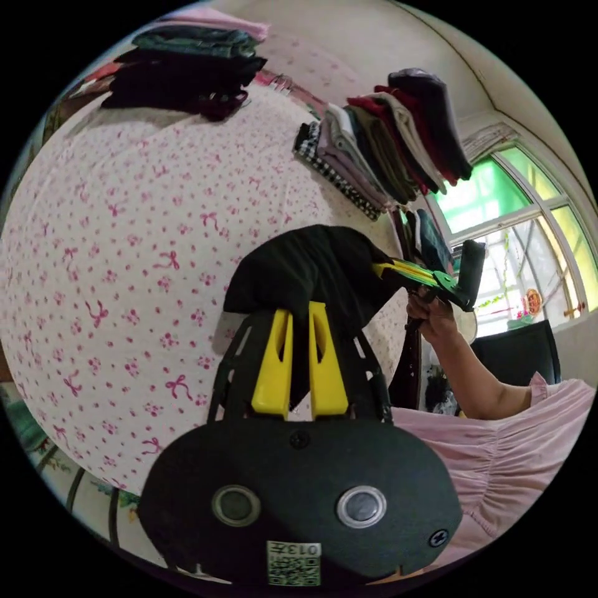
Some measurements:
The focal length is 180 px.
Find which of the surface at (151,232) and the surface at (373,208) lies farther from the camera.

The surface at (373,208).

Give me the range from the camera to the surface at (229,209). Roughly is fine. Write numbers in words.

Twenty-seven centimetres.

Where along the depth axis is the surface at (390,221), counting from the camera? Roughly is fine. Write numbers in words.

Eighty centimetres.

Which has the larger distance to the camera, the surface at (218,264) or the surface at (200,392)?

The surface at (218,264).

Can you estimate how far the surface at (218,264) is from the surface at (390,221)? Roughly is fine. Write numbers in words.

Ninety centimetres.

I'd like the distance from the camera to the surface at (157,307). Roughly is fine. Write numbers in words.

Eighteen centimetres.

